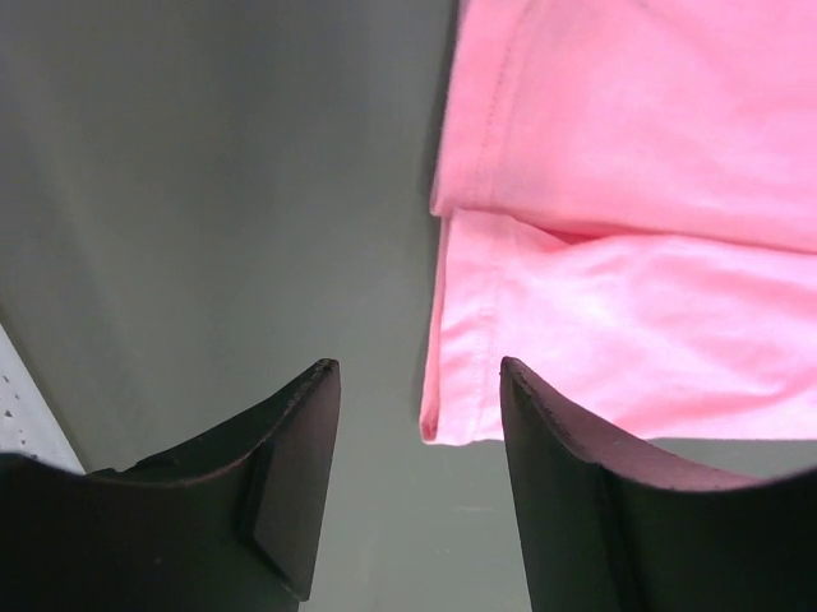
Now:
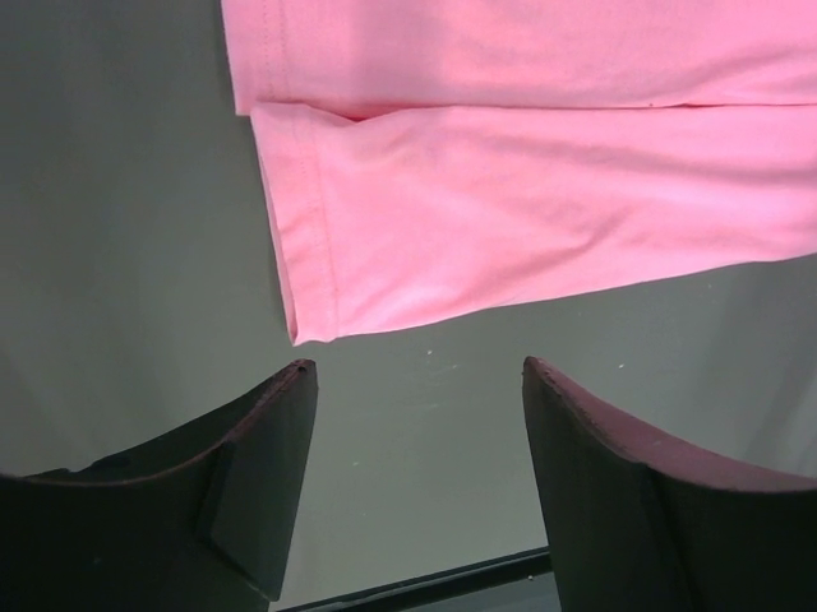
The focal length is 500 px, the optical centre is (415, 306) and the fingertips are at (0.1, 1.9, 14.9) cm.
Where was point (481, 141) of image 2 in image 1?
[692, 273]
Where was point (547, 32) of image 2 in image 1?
[804, 165]
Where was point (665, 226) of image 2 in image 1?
out of view
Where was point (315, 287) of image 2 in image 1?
[465, 396]
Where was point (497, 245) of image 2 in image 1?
[669, 378]
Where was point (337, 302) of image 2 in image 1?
[482, 412]
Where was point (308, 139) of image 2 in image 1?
[499, 249]
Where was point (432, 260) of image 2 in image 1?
[594, 382]
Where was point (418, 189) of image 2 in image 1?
[602, 312]
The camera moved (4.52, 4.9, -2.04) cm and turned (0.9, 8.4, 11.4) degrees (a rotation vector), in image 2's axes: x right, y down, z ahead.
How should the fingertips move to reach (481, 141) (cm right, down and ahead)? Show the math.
Same point in image 1: (692, 273)
Lens distortion: small
Corrected for the turn = (692, 273) rotated by (-0.9, -8.4, -11.4) degrees = (593, 239)
Disparity in x = 593 - 481 = 112 px
Pixels from centre = 593 - 415 = 178 px
Depth = (focal length * move right - pixels from centre * move ahead) / disparity = (500 * 4.52 - 178 * (-2.04)) / 112 = (2260 - (-363.12)) / 112 = 2623.12 / 112 = 23.4 cm
Right of the camera = (x - centre x) * depth / focal length = (481 - 415) * 23.4 / 500 = 3.1 cm
Down from the camera = (y - centre y) * depth / focal length = (141 - 306) * 23.4 / 500 = -7.7 cm
From the fingertips = (right, down, depth) - fingertips = (3.1, -7.7, 23.4) - (0.1, 1.9, 14.9) = (3.0, -9.6, 8.5) cm
Between the fingers? no
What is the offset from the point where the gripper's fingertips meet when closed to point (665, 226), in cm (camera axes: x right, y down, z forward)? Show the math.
Same point in image 1: out of view, so can't triangulate
Depth: about 29.2 cm
Right of the camera: about 14.8 cm
Down from the camera: about -4.8 cm
From the fingertips = (right, down, depth) - fingertips = (14.8, -4.8, 29.2) - (0.1, 1.9, 14.9) = (14.7, -6.7, 14.3) cm
Between the fingers? no
